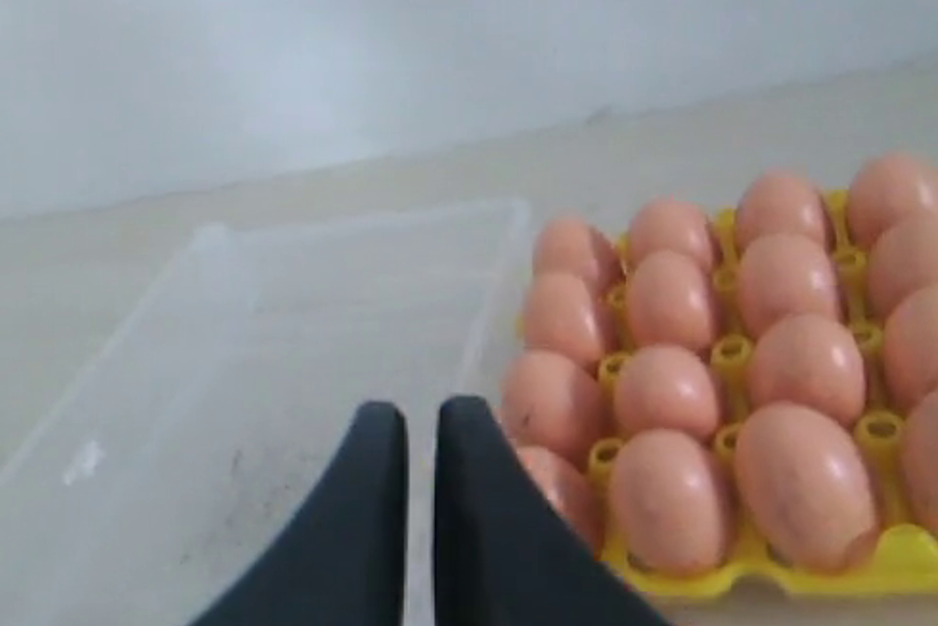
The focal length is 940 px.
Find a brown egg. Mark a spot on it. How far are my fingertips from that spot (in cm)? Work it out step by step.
Where the fingertips would meet: at (418, 465), depth ≈ 12.0 cm
Brown egg: at (801, 473), depth ≈ 29.4 cm
Forward = object depth - fingertip depth = 29.4 - 12.0 = 17.4 cm
Right of the fingertips ≈ 11.8 cm
Down from the fingertips ≈ 4.8 cm
Straight-line distance = √(forward² + right² + down²) = √(17.4² + 11.8² + 4.8²) = 21.6 cm
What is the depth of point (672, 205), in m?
0.438
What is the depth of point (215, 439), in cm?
53.0
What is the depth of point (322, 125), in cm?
77.1
